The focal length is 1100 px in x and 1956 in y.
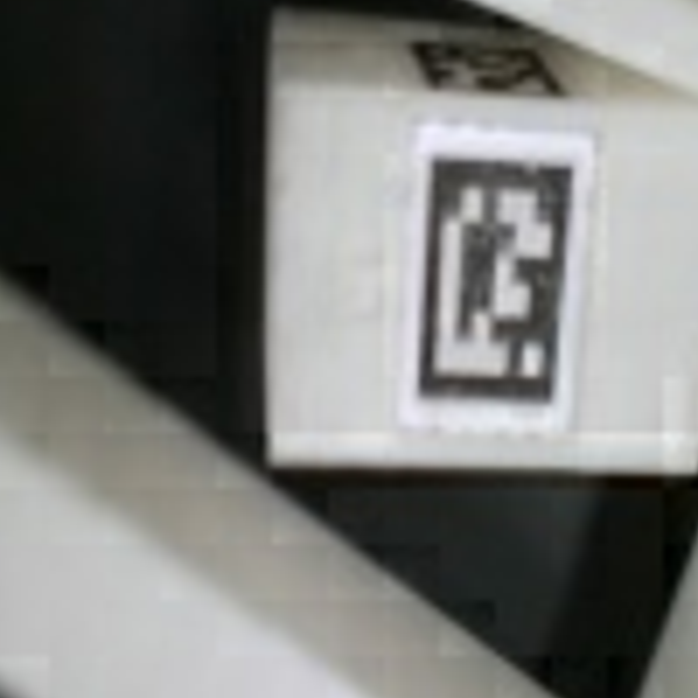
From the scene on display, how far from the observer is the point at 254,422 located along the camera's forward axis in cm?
18.2

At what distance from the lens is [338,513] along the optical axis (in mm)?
187

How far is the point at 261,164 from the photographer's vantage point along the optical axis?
0.175 metres

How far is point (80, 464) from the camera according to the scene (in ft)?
0.515

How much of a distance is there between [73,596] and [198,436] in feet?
0.105

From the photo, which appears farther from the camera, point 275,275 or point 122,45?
point 122,45

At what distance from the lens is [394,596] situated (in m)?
0.186

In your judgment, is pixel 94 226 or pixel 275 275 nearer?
pixel 275 275

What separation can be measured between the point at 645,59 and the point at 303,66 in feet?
0.150

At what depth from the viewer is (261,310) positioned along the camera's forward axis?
0.179 m

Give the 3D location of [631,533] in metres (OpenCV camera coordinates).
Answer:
(0.050, 0.018, 0.193)

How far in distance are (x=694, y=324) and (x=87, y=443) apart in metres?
0.088

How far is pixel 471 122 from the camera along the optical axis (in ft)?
0.493

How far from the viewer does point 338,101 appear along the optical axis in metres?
0.147

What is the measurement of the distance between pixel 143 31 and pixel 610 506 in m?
0.091

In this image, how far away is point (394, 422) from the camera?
0.155 metres

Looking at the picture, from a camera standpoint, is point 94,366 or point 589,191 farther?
point 94,366

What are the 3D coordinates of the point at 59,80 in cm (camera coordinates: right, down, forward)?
(-4.4, -2.3, 17.0)

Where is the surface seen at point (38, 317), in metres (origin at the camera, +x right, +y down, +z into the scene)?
(-0.049, -0.003, 0.175)

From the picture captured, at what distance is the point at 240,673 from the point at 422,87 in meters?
0.054
